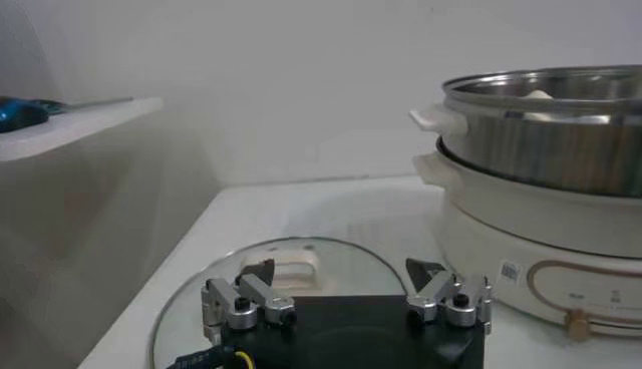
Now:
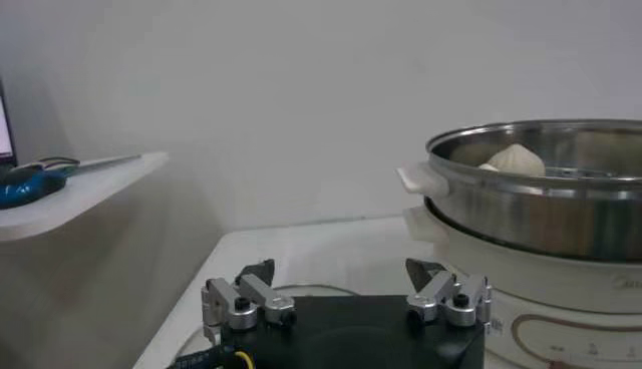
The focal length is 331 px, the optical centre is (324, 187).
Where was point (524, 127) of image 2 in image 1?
[549, 75]
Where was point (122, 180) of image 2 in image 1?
[112, 119]
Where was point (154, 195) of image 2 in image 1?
[149, 146]
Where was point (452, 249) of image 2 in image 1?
[466, 194]
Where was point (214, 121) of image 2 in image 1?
[212, 68]
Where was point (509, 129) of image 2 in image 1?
[532, 77]
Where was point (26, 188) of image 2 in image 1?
[3, 114]
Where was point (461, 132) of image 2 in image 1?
[481, 79]
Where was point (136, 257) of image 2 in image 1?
[131, 211]
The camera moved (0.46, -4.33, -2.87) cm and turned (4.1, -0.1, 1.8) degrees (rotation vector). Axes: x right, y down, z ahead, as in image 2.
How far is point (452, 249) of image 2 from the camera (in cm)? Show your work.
In image 1: (466, 194)
Lens distortion: small
With the camera's turn undone = (466, 194) rotated by (-4.1, 0.1, -1.8) degrees = (468, 213)
Parallax in y = 213 - 249 = -36 px
Pixels from centre = 213 - 187 = 26 px
Depth = (focal length * move down - pixels from centre * move ahead) / parallax = (331 * (-4.33) - 26 * (-2.87)) / (-36) = (-1433.23 - (-74.62)) / (-36) = -1358.61 / (-36) = 37.7 cm
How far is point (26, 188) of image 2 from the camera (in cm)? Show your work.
In image 1: (3, 114)
Lens distortion: small
With the camera's turn undone = (3, 114) rotated by (-4.1, 0.1, -1.8) degrees = (6, 149)
Parallax in y = 149 - 188 = -39 px
Pixels from centre = 149 - 187 = -38 px
Depth = (focal length * move down - pixels from centre * move ahead) / parallax = (331 * (-4.33) - (-38) * (-2.87)) / (-39) = (-1433.23 - 109.06) / (-39) = -1542.29 / (-39) = 39.5 cm
